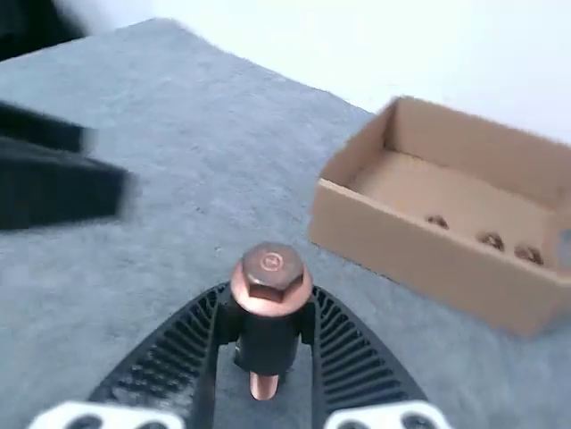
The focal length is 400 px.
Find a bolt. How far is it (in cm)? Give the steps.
Location: (272, 265)
Opposite edges: (244, 272), (303, 272)
Size in the image = 303 - 244 = 59 px
Real size ≈ 1.7 cm
Distance = focal length × real size / size in the image = 400 × 1.7 / 59 = 11.5 cm
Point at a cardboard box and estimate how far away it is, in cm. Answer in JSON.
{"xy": [426, 163], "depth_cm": 44.3}
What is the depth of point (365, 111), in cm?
51.8
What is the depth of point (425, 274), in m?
0.311
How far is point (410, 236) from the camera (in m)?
0.295
